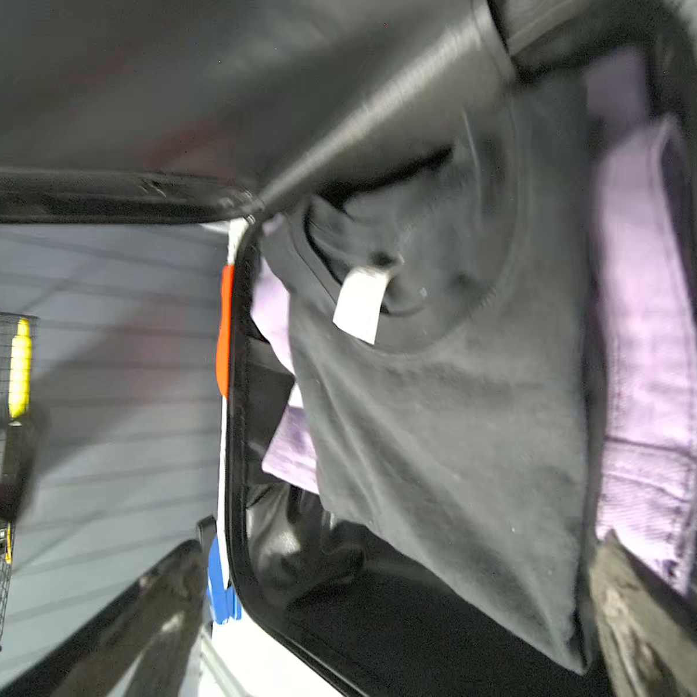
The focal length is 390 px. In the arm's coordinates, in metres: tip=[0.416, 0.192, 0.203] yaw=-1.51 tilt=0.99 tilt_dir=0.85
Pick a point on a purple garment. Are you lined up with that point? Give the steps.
Purple garment: at (649, 338)
Spot straight below the gripper: (566, 501)
Error right in the picture ≈ 0.034 m
Error up in the picture ≈ 0.058 m
Picture right, in the arm's axes = (cos(yaw), sin(yaw)) = (cos(-1.51), sin(-1.51)) = (0.061, -0.998)
Picture up, in the arm's axes = (-sin(yaw), cos(yaw)) = (0.998, 0.061)
Move = error right × picture right + error up × picture up = 0.034 × (0.061, -0.998) + 0.058 × (0.998, 0.061) = (0.060, -0.030) m
Target = tip + move = (0.416, 0.192) + (0.060, -0.030) = (0.476, 0.162) m
Length of the move = √(0.060² + (-0.030)²) = 0.067 m
Lined up (within 0.02 m)? 0.067 ≥ 0.02, so no
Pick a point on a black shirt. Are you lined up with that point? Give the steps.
Black shirt: at (437, 423)
Spot straight below the gripper: (566, 501)
Error right in the picture ≈ -0.062 m
Error up in the picture ≈ 0.027 m
Picture right, in the arm's axes = (cos(yaw), sin(yaw)) = (cos(-1.51), sin(-1.51)) = (0.061, -0.998)
Picture up, in the arm's axes = (-sin(yaw), cos(yaw)) = (0.998, 0.061)
Move = error right × picture right + error up × picture up = -0.062 × (0.061, -0.998) + 0.027 × (0.998, 0.061) = (0.023, 0.064) m
Target = tip + move = (0.416, 0.192) + (0.023, 0.064) = (0.439, 0.256) m
Length of the move = √(0.023² + 0.064²) = 0.068 m
Lined up (within 0.02 m)? 0.068 ≥ 0.02, so no
